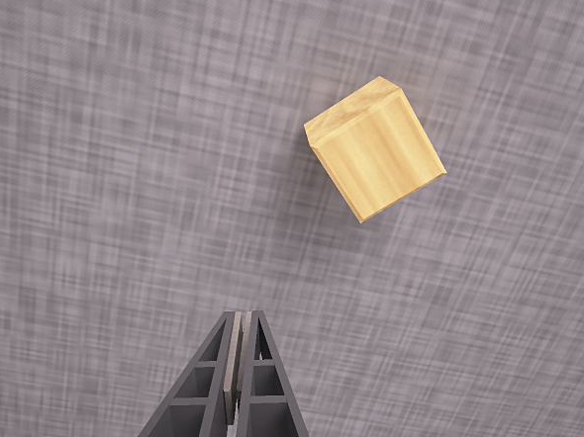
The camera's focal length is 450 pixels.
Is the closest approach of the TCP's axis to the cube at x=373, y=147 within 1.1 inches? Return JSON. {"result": false}
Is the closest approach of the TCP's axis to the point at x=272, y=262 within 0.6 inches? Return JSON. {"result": false}
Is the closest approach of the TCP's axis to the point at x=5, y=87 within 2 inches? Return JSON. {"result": false}
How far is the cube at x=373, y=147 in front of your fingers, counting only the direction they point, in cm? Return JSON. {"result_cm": 4.5}
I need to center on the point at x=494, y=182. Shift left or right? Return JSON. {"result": "right"}
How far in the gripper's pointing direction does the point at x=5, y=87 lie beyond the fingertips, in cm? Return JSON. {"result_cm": 7.3}
